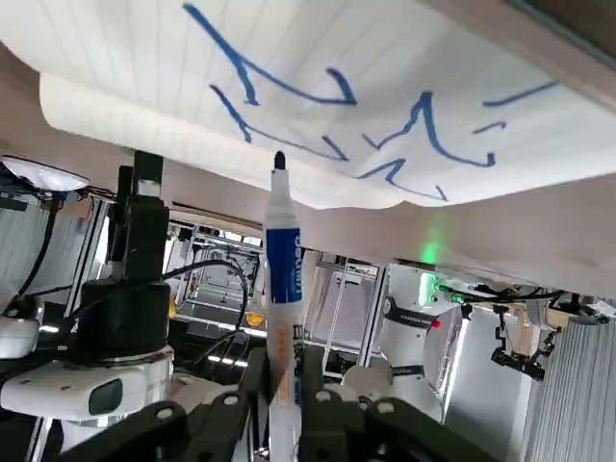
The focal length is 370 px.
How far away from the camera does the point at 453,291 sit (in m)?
0.854

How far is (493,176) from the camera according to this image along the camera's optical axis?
16.1 cm

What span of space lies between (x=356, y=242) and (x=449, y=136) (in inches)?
22.66

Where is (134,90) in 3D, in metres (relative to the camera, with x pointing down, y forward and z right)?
(-0.061, 0.159, -0.075)

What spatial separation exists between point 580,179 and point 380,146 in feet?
0.276

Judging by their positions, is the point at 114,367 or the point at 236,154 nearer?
the point at 236,154

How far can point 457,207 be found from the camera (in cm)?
25.6

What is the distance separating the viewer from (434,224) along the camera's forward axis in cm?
34.2

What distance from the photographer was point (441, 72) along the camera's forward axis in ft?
0.325

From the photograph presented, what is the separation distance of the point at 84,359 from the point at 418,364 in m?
0.739

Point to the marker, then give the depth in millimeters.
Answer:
(281, 259), 131 millimeters

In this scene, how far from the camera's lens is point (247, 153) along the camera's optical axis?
0.212 metres

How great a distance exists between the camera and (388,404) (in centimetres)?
10.2

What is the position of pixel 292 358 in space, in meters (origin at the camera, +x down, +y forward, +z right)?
(0.045, 0.133, -0.006)

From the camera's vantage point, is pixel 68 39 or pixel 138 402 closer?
pixel 68 39

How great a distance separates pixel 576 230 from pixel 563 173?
12.6cm

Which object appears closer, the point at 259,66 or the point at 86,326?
the point at 259,66

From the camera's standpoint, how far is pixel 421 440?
8.8 centimetres
